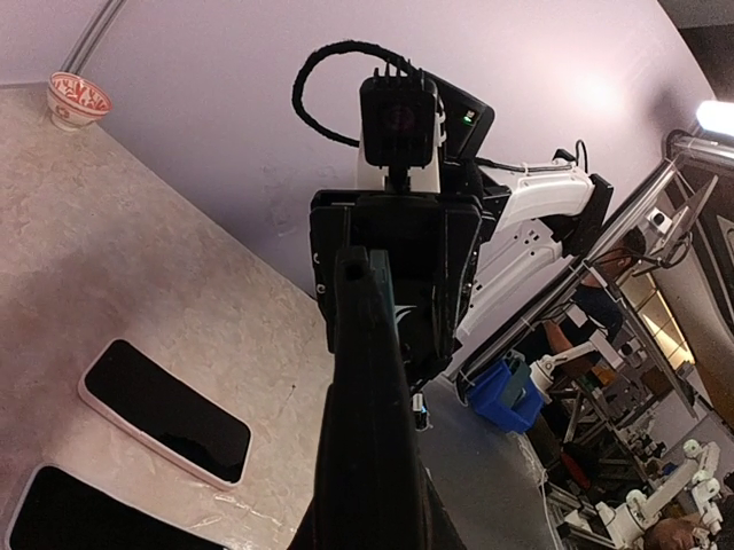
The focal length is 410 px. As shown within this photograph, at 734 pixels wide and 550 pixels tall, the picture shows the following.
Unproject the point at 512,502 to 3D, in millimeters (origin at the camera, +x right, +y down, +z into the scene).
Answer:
(249, 393, 597)

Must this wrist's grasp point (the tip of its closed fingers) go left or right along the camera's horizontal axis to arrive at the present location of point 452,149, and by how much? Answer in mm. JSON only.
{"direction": "right", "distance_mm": 61}

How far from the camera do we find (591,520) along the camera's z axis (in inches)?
29.79

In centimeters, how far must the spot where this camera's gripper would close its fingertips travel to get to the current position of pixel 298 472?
30.3

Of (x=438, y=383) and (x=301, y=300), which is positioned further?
(x=438, y=383)

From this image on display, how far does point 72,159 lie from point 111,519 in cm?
46.4

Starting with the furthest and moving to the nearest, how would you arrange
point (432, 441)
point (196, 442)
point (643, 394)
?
point (643, 394)
point (432, 441)
point (196, 442)

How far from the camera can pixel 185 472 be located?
26.5 cm

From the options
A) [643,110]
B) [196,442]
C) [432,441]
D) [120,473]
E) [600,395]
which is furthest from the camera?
[600,395]

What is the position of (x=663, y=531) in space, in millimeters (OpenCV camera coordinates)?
(713, 617, 655)

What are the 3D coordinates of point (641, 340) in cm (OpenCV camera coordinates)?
(55.2, 13.2, 68.5)

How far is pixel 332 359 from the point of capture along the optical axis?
22.71 inches

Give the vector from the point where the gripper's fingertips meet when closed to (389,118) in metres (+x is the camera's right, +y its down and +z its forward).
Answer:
(0.009, -0.125, 0.088)

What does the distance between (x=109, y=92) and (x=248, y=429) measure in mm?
666

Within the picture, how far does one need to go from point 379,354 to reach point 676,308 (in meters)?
5.484

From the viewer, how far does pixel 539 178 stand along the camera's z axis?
1.286 feet

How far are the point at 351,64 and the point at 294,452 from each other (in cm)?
57.8

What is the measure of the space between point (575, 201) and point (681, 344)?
5.027m

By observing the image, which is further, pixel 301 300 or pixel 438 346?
pixel 301 300

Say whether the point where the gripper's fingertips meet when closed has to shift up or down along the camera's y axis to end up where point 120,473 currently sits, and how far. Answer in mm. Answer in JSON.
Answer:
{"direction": "down", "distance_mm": 87}

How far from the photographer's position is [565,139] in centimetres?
67.1

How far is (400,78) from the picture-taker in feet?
0.557

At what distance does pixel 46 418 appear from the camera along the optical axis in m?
0.204

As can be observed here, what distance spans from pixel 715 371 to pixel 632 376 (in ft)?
5.075

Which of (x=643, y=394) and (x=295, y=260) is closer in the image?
(x=295, y=260)

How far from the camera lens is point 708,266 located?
3407 mm

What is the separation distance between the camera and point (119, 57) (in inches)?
22.65
